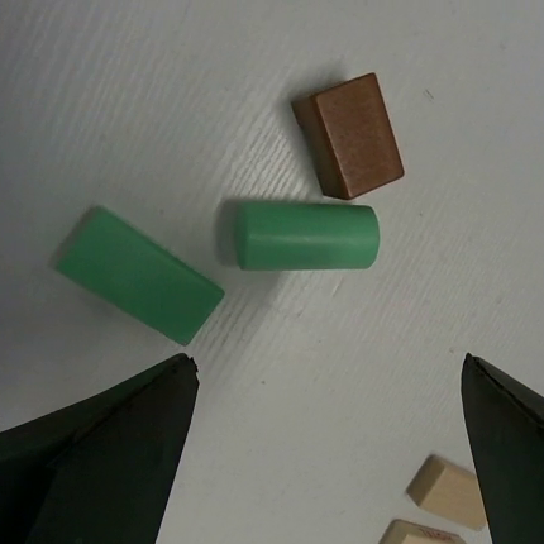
Q: Does a push to the left in the image carry the green cylinder @ (308, 235) toward or away from the green bar?
A: toward
Q: If the green bar slides right in the image, does the sideways gap between it and the dark brown block @ (348, 136) get smaller?
A: yes
Q: Rejecting the object shown lower in the frame, which of the green bar or the dark brown block @ (348, 136) would be chosen?
A: the dark brown block
